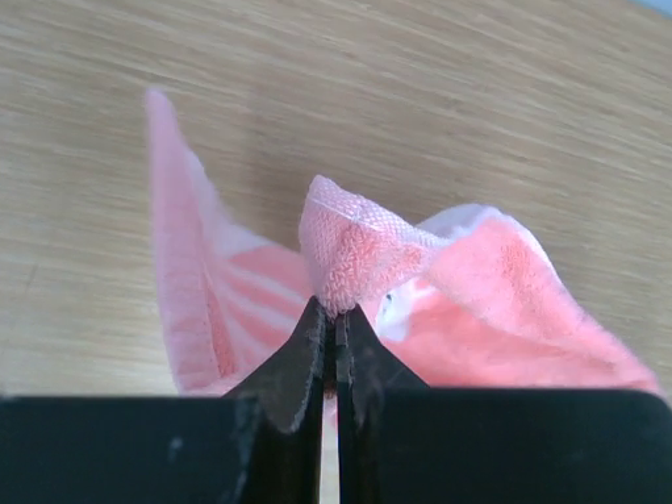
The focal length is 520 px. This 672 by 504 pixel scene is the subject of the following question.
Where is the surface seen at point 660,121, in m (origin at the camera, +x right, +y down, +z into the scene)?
(0.349, -0.140, 0.540)

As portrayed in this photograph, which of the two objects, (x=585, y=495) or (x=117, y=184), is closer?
(x=585, y=495)

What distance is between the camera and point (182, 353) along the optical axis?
39.2 cm

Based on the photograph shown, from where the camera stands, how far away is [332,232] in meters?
0.154

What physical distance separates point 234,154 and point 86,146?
10.9 centimetres

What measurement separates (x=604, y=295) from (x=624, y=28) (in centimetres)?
27.7

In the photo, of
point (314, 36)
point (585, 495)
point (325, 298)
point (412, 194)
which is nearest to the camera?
point (585, 495)

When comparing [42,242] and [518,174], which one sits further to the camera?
[518,174]

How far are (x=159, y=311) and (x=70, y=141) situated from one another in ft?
0.464

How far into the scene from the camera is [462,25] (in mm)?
464

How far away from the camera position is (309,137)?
431 mm

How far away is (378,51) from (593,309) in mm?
339

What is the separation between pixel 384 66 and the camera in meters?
0.446

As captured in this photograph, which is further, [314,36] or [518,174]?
[518,174]

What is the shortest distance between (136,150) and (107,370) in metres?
0.169

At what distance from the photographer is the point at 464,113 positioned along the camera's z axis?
47.1cm

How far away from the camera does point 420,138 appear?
1.509ft

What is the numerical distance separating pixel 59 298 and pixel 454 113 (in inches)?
14.22

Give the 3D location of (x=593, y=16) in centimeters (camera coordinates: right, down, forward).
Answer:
(25.9, -23.7, 50.6)

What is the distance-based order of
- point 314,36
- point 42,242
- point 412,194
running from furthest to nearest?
point 412,194, point 314,36, point 42,242

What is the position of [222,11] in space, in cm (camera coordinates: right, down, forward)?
(-8.9, -19.0, 40.4)

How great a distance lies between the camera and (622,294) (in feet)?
1.767

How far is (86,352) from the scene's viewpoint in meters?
0.391
